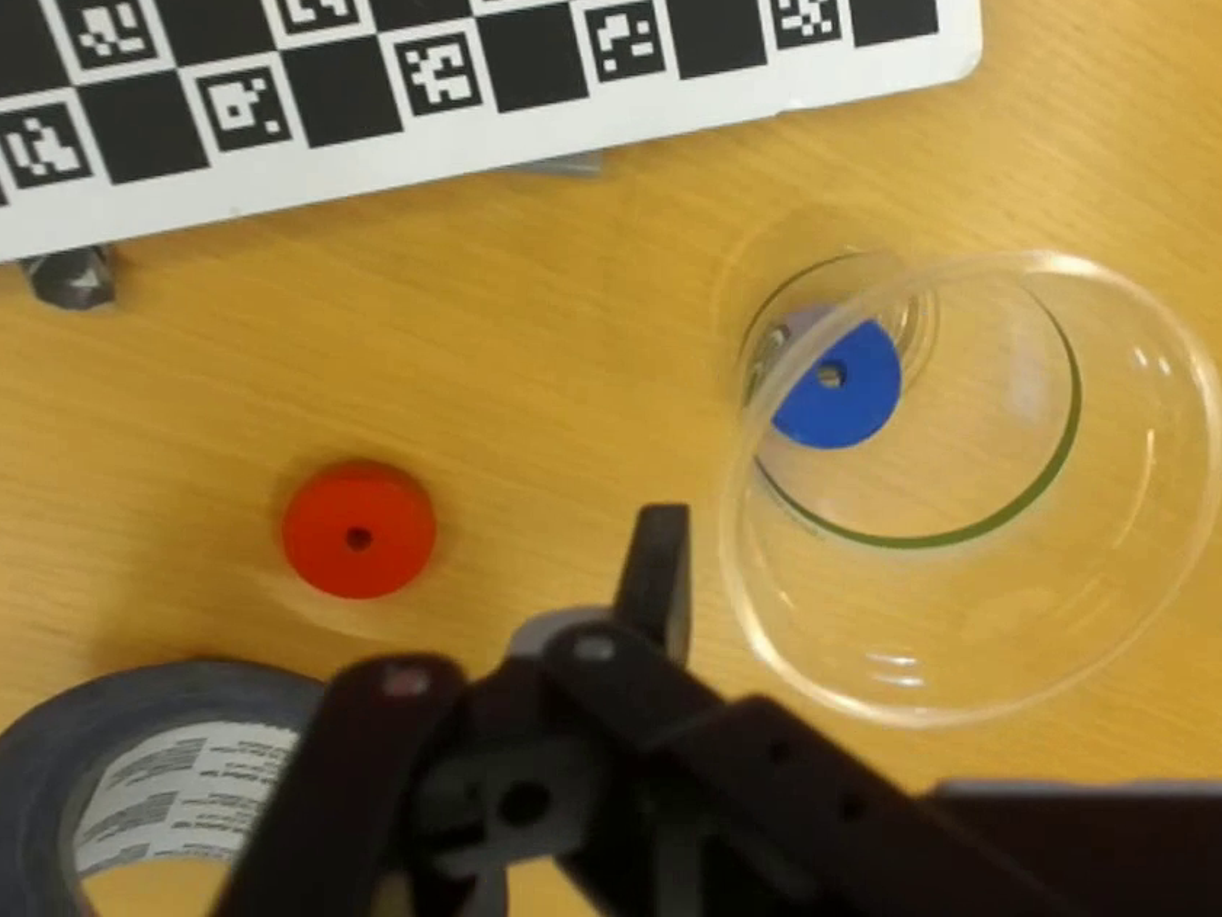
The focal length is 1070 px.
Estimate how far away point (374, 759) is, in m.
0.096
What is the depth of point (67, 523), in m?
0.267
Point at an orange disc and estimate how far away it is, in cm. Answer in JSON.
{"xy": [362, 515], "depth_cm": 27.1}
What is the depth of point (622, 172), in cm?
26.0
